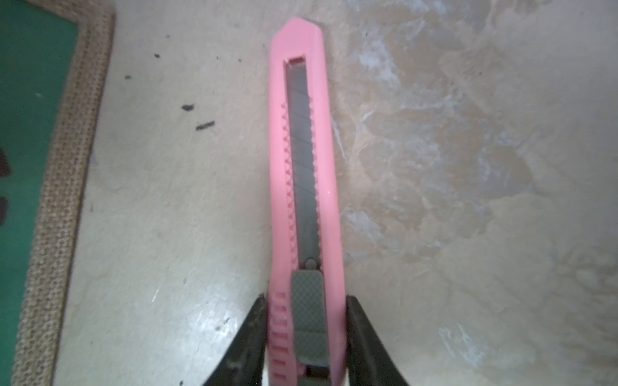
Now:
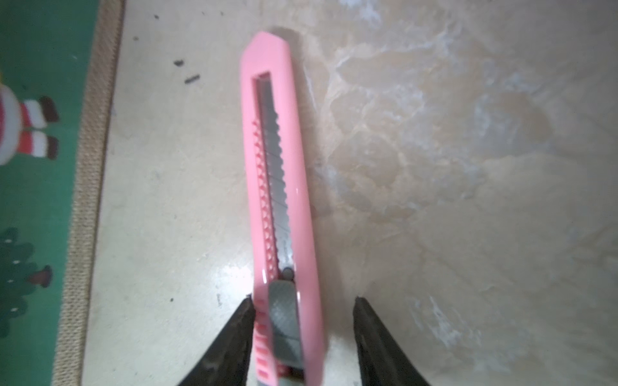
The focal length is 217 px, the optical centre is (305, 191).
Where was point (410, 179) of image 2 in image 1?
[434, 220]
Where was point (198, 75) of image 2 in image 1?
[213, 122]
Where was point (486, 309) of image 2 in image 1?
[502, 328]
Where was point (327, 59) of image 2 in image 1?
[352, 112]
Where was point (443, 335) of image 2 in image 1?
[472, 358]
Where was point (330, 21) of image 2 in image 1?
[353, 77]
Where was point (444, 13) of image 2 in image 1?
[448, 80]
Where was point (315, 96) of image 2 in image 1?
[343, 146]
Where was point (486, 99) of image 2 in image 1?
[486, 151]
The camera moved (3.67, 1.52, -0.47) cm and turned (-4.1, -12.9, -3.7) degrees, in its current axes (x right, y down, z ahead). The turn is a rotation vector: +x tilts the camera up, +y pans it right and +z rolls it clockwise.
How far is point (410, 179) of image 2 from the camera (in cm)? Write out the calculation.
Match in image 1: (434, 220)
Lens distortion: small
Corrected for the turn = (434, 220) rotated by (4.1, 12.9, 3.7) degrees = (508, 220)
Parallax in x = 508 - 410 = 98 px
Pixels from centre = 508 - 305 = 203 px
Depth = (focal length × move right - pixels from centre × move ahead) / parallax = (217 × 3.67 - 203 × (-0.47)) / 98 = (796.39 - (-95.41)) / 98 = 891.8 / 98 = 9.1 cm
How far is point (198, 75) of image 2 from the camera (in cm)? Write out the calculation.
Match in image 1: (213, 122)
Lens distortion: small, but non-square pixels can throw off triangulation
Depth by eye ≈ 10.9 cm
